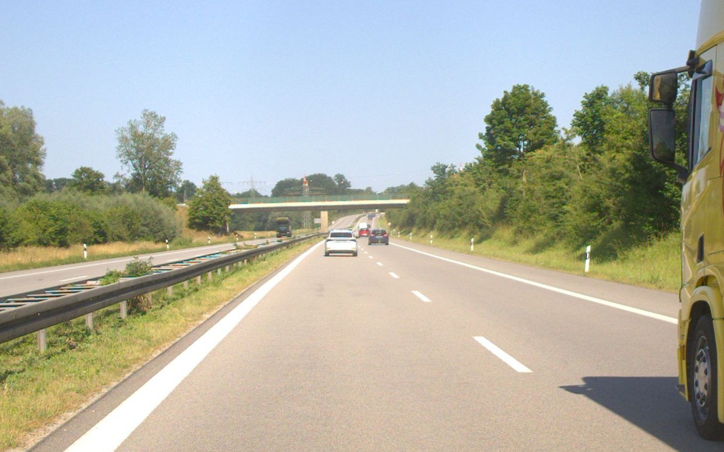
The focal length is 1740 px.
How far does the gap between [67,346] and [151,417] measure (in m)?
6.94

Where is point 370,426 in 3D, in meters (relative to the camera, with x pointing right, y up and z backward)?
(0.07, -1.53, -13.35)

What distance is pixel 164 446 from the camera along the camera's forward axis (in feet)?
38.9

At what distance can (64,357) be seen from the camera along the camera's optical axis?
18150 mm

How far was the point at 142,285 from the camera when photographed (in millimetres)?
26083

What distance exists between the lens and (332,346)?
21725mm

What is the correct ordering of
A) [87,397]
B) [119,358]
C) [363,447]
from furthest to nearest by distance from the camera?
[119,358], [87,397], [363,447]

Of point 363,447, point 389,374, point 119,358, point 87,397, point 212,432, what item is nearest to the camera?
point 363,447

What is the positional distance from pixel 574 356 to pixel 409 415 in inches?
270

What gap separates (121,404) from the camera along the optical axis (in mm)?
14643

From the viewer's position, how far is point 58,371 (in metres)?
17.1

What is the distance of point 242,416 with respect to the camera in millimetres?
13740

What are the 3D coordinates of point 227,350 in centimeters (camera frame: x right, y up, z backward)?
(-161, -149, -2077)

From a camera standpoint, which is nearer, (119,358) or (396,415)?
(396,415)

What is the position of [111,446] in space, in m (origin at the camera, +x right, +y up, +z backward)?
(-1.71, -1.50, -11.84)

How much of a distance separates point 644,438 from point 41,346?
953cm

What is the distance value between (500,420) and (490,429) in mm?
715

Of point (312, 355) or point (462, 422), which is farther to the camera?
point (312, 355)

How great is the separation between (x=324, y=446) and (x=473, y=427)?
1634 mm

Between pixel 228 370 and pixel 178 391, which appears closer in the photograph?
pixel 178 391

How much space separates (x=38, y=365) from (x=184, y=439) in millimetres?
5843

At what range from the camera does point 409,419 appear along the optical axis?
13.7 m

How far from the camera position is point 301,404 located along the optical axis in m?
14.8
